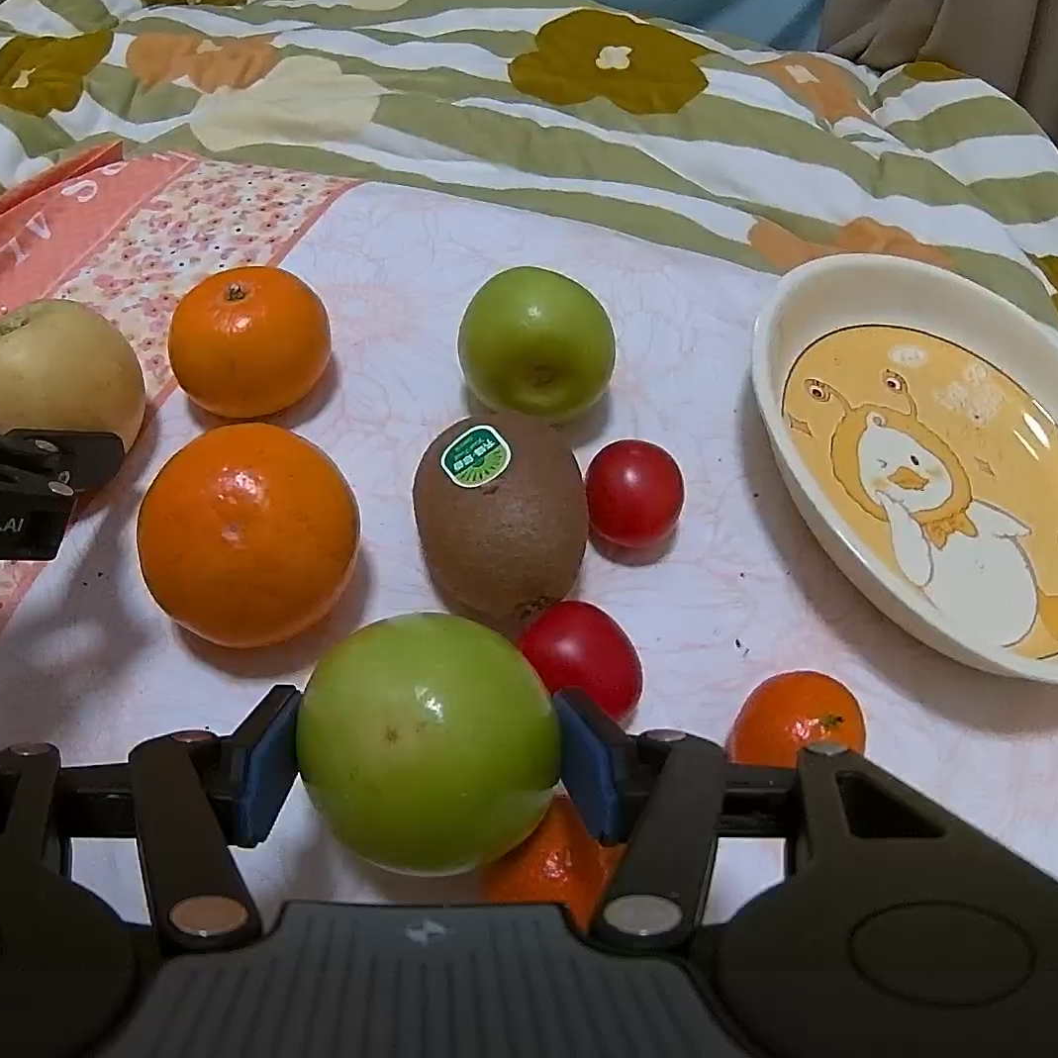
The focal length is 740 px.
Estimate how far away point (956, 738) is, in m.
0.181
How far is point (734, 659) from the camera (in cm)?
20.3
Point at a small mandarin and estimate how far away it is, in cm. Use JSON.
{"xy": [550, 862], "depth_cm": 14.7}
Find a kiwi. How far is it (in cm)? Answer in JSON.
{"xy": [500, 517], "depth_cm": 19.3}
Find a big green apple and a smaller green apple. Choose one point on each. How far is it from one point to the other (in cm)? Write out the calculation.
Big green apple: at (428, 744), depth ~ 11.0 cm
Smaller green apple: at (534, 342), depth ~ 22.5 cm
Difference in the image plane ~ 9.8 cm
Depth difference = 22.5 - 11.0 = 11.5 cm
Straight-line distance = sqrt(difference in the image plane**2 + depth difference**2) = sqrt(9.8**2 + 11.5**2) = 15.1 cm
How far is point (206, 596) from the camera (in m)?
0.185
